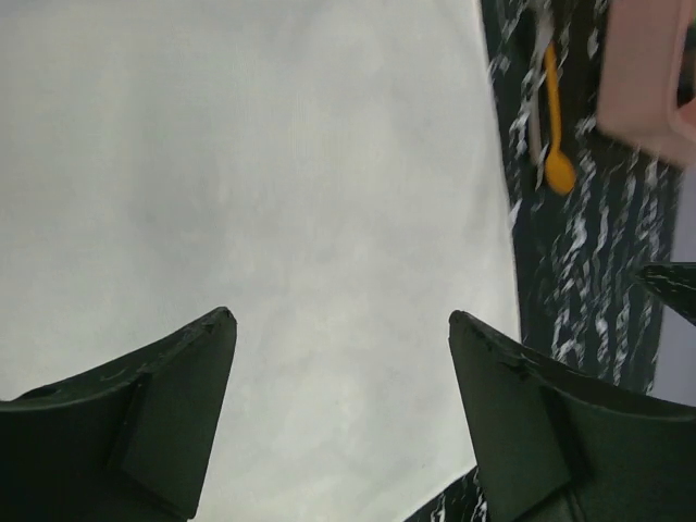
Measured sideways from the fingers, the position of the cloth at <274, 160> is 5 cm left.
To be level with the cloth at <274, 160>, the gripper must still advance 17 cm.
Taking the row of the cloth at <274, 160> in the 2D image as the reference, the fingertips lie below it.
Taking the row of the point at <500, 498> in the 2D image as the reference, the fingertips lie above it.
